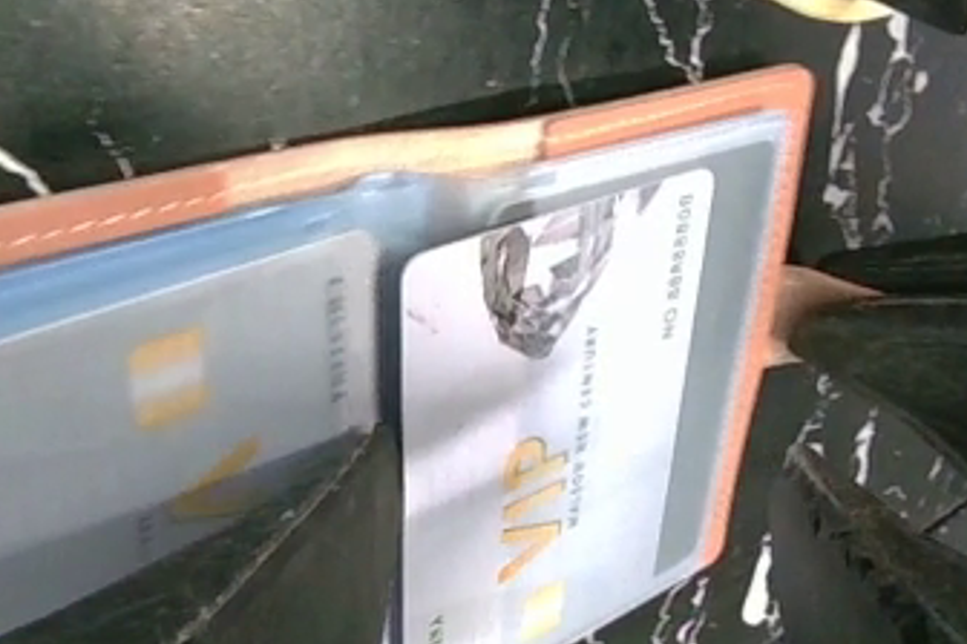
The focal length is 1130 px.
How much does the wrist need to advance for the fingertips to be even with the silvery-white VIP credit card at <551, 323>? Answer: 2.0cm
